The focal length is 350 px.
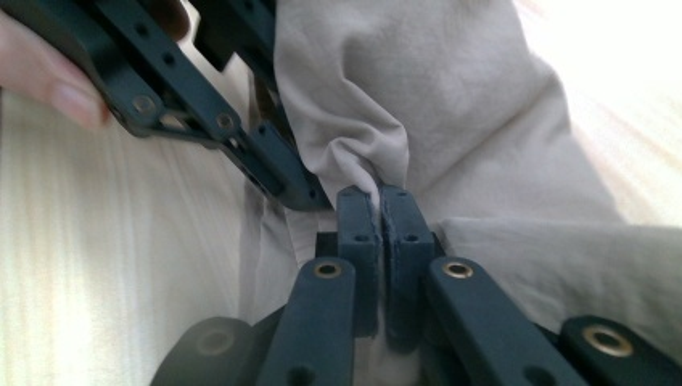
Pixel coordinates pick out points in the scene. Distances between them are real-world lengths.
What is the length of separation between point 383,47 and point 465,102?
0.039 m

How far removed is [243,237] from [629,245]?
14.3 centimetres

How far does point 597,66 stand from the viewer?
191 mm

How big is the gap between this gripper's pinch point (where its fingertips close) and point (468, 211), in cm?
5.2

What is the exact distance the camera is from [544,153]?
0.514 ft

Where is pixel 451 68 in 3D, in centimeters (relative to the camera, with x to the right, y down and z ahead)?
(4.2, -4.7, 13.2)

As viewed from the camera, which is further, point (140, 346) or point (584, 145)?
point (584, 145)

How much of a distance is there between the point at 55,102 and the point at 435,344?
0.379 ft

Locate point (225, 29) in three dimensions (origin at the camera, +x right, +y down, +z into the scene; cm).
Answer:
(-4.3, -6.1, 13.1)

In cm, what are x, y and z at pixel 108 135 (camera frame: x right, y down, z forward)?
(-12.8, -3.1, 19.1)

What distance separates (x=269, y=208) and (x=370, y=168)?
60 mm

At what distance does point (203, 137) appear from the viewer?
0.109 m

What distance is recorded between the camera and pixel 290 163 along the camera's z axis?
96 mm

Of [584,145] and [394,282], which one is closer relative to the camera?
[394,282]

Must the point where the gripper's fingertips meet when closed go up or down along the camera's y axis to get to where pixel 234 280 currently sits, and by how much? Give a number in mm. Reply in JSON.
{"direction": "down", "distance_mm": 29}

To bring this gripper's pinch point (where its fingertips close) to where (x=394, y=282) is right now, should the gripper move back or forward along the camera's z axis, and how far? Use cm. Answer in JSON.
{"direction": "back", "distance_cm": 3.1}

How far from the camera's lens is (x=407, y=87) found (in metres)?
0.126

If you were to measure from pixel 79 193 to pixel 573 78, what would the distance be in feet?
0.864

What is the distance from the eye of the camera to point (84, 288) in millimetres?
146

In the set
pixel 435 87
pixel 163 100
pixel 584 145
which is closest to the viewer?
pixel 163 100

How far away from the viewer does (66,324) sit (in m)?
0.139

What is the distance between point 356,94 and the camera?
0.357 feet

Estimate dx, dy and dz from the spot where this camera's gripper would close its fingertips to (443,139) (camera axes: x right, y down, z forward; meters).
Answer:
(0.032, -0.028, 0.026)

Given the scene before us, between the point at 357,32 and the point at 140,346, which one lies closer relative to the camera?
the point at 357,32

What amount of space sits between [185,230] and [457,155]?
0.407 ft

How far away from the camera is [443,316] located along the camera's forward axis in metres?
0.065

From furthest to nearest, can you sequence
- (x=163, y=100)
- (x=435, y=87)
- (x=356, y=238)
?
(x=435, y=87), (x=163, y=100), (x=356, y=238)
